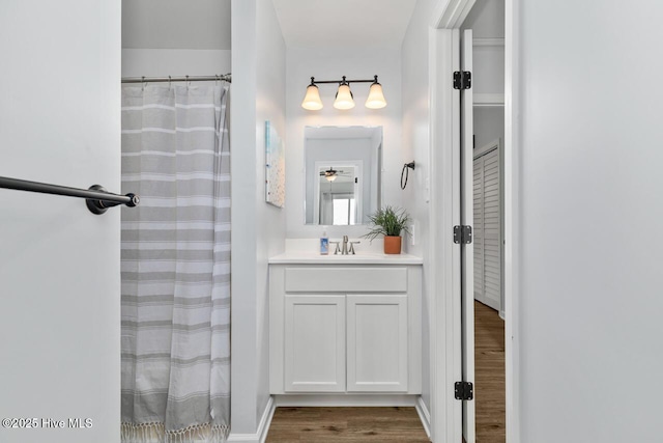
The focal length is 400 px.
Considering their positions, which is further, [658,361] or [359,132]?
[359,132]

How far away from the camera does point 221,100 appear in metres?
2.12

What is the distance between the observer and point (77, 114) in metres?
0.62

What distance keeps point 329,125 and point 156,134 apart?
145 cm

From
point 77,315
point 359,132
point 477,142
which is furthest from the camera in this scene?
point 477,142

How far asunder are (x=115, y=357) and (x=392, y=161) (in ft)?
8.80

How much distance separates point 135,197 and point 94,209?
8 cm

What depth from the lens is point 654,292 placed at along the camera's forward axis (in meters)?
0.63

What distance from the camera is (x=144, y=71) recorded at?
2.79 meters

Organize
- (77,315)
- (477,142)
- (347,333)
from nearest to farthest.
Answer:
1. (77,315)
2. (347,333)
3. (477,142)

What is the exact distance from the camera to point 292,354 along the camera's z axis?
7.86ft

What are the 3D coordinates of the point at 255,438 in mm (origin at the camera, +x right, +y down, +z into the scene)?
(-378, 1075, 1971)

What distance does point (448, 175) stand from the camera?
198cm

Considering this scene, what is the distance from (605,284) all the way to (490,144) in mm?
4268

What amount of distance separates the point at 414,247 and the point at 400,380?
2.68 ft

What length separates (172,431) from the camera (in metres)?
2.03

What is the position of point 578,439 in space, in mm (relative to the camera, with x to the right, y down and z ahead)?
(503, 443, 809)

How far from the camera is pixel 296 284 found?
240 cm

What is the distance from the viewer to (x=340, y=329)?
94.6 inches

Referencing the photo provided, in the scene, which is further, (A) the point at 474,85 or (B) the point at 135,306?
(A) the point at 474,85

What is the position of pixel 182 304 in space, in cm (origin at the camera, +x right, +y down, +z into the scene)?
(-77, 43, 206)

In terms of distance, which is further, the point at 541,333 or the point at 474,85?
the point at 474,85

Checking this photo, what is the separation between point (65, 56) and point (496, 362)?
10.9 ft
